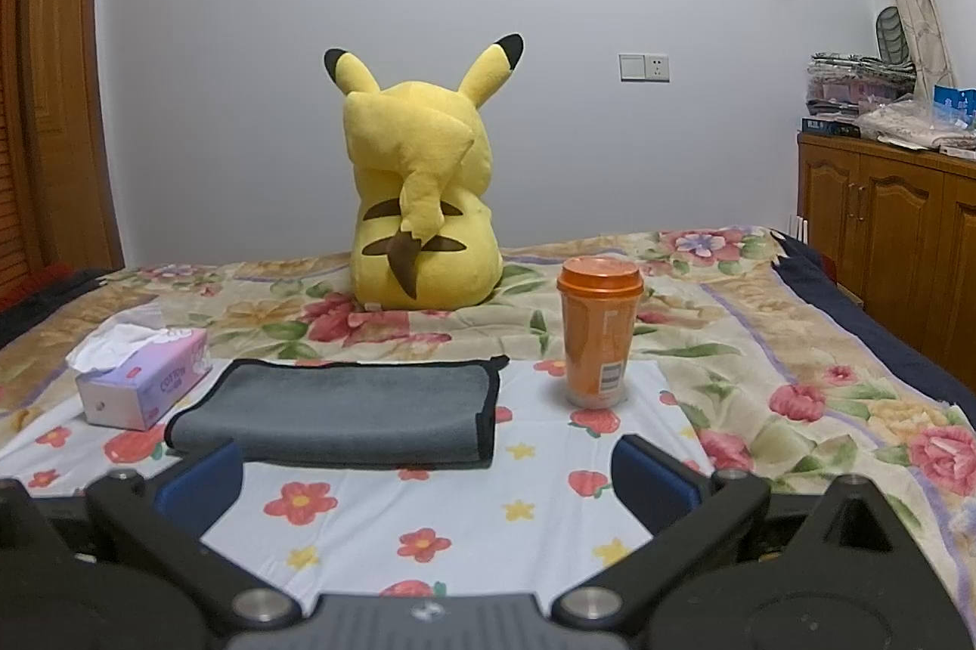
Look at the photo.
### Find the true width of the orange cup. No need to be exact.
0.06 metres

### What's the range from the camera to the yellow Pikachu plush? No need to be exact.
0.81 metres

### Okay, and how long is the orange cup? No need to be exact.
0.14 metres

